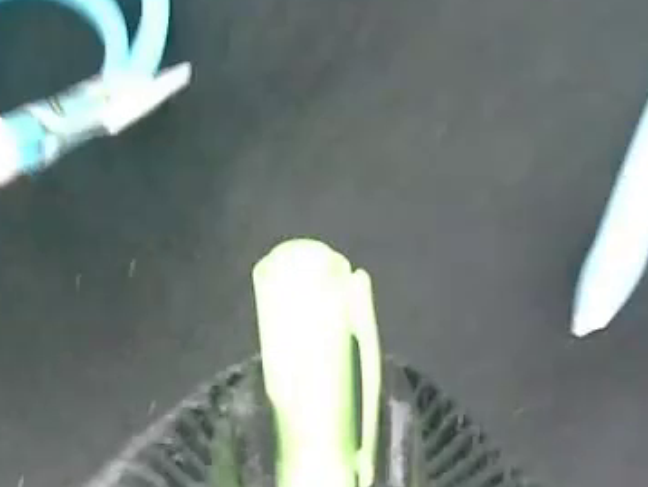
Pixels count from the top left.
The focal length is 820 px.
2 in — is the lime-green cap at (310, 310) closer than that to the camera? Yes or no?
No.

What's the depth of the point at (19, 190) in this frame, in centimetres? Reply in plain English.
Measured from the camera, the point at (19, 190) is 21.5 cm away.

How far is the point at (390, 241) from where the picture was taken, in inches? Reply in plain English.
From the lens, the point at (390, 241) is about 8.6 in away.

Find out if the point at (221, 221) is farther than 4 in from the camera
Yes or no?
Yes.

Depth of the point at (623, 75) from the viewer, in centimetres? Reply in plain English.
The point at (623, 75) lies at roughly 21.2 cm from the camera.

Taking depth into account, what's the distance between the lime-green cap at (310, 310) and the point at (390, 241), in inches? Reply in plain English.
The 3D distance between the lime-green cap at (310, 310) and the point at (390, 241) comes to 4.0 in.

